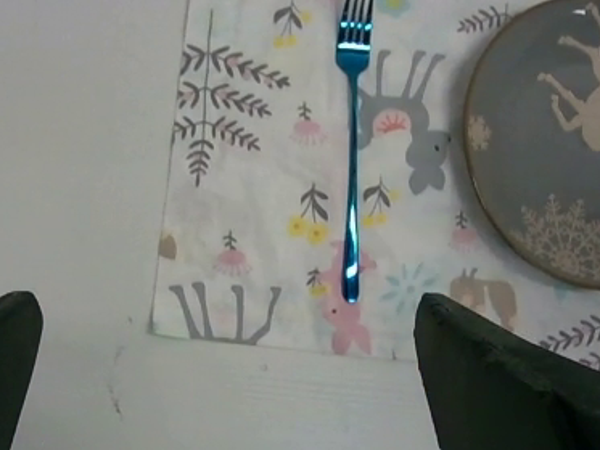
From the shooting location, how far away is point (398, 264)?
43.3 cm

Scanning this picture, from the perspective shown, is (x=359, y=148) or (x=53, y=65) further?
(x=359, y=148)

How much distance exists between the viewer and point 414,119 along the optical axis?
44.3cm

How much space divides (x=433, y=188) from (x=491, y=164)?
1.70 inches

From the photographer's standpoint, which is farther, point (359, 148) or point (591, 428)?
point (359, 148)

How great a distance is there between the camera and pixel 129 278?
1.280 feet

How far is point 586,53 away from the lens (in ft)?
1.560

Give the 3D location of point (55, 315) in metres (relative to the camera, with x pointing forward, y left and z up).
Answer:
(0.377, 0.152, -0.056)

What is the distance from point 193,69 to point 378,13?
0.136 metres

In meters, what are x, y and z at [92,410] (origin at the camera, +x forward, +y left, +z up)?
(0.378, 0.129, -0.115)

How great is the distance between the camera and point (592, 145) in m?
0.474

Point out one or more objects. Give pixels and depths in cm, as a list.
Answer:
- placemat (245, 116): 41.4 cm

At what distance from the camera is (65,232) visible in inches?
15.08

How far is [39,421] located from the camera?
0.369m

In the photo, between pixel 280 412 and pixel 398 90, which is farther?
pixel 398 90

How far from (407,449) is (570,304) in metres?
0.157

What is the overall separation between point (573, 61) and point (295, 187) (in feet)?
0.750

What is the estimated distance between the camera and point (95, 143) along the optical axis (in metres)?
0.393
